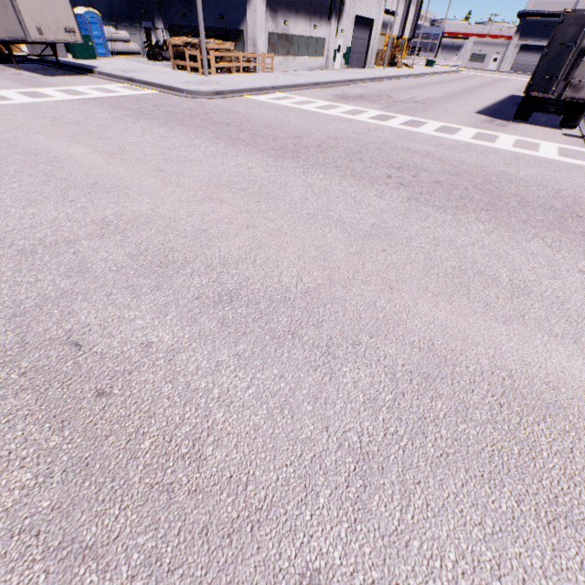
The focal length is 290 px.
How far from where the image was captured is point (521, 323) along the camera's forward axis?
11.4 ft

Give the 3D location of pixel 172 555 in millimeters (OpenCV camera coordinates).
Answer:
(-718, 1570, 1747)

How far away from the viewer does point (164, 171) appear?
6410 millimetres

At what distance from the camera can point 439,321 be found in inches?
135

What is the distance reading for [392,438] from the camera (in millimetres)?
2357

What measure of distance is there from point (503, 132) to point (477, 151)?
4.29 meters

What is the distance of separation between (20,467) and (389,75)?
3720cm

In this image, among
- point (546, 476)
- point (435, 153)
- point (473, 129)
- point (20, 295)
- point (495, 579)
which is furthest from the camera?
point (473, 129)

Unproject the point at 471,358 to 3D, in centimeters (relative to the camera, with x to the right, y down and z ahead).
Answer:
(185, 69, 303)

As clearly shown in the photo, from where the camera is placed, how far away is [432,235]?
16.4 feet

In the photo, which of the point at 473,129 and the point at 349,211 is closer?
the point at 349,211

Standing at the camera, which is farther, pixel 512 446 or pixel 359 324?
pixel 359 324

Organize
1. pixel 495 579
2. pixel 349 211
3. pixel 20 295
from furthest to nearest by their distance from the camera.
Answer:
1. pixel 349 211
2. pixel 20 295
3. pixel 495 579

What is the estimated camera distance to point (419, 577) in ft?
5.73

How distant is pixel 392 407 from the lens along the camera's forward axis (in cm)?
256

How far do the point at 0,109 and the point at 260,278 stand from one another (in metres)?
12.3

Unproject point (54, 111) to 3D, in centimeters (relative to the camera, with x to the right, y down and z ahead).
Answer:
(-798, -605, 980)

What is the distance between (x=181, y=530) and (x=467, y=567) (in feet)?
5.85

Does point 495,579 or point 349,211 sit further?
point 349,211

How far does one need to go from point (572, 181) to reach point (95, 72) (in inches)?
910

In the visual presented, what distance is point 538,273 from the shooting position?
14.2 feet

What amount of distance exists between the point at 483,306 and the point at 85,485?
14.2 feet

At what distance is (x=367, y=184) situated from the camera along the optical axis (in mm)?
6648
